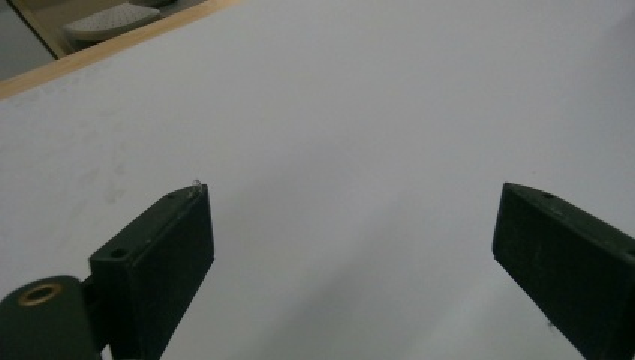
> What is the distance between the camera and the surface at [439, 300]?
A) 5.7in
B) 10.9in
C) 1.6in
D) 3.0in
A) 5.7in
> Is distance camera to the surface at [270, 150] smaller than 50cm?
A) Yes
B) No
A) Yes
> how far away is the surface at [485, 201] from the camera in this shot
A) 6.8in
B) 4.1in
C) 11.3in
A) 6.8in
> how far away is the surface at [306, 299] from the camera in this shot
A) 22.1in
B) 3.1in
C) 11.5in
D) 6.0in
D) 6.0in
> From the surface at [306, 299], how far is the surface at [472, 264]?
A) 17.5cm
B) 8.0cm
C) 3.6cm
B) 8.0cm
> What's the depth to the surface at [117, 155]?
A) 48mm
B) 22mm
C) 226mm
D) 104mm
C) 226mm
